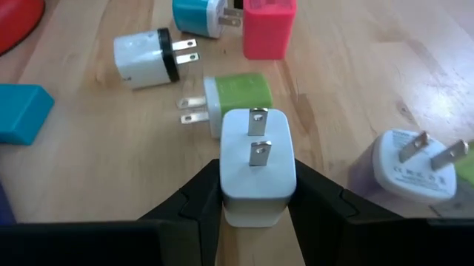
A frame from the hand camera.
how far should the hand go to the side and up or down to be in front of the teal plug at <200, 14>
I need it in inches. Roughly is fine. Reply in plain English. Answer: Translate 1 in left and 3 in up.
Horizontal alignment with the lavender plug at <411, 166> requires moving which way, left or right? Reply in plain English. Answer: I'd say right.
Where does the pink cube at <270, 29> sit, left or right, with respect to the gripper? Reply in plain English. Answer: Going by the photo, right.
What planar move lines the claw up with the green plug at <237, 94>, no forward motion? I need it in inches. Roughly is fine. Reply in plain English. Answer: Move 0 in left and 1 in up.
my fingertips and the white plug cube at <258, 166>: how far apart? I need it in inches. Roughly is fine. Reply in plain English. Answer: 1 in away.
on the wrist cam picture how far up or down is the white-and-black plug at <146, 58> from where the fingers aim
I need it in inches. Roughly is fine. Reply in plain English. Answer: A correction of 2 in up.
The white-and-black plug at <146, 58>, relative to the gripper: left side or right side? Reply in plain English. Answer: From what I can see, left.
